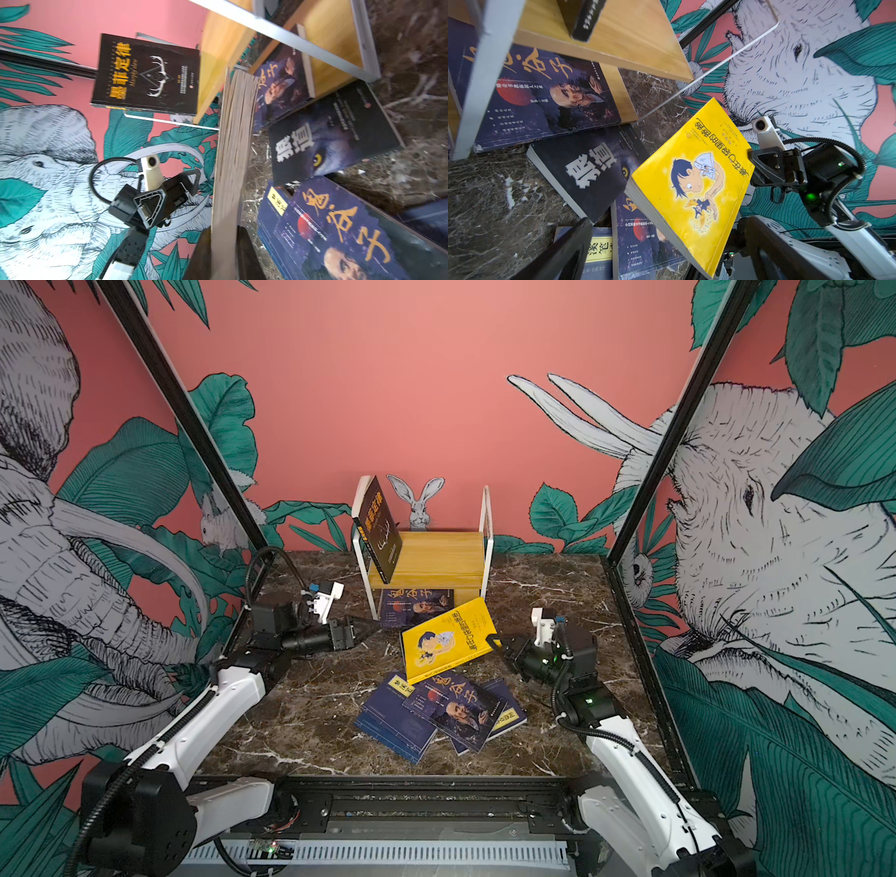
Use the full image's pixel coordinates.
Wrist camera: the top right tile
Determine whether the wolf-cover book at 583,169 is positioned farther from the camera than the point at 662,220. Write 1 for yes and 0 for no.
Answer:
1
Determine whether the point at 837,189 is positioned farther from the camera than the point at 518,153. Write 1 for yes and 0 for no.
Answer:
1
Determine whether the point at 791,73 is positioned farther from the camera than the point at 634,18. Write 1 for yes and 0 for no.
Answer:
1
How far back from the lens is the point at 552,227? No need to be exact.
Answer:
230 millimetres
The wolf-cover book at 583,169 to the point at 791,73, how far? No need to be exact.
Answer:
776 millimetres
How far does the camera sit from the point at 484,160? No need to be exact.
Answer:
202 millimetres
